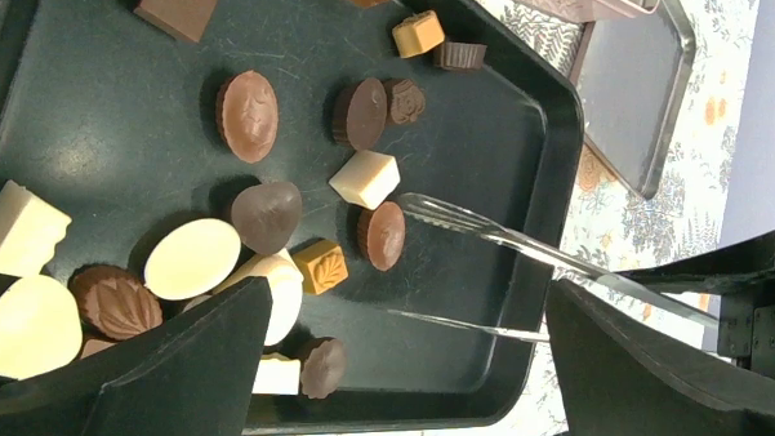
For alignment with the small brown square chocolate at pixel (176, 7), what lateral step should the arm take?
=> 3.4 inches to the left.
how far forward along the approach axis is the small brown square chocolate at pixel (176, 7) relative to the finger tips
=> 4.3 inches.
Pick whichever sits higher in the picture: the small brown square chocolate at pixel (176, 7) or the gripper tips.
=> The small brown square chocolate at pixel (176, 7).
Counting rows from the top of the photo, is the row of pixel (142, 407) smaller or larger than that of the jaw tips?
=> Larger.
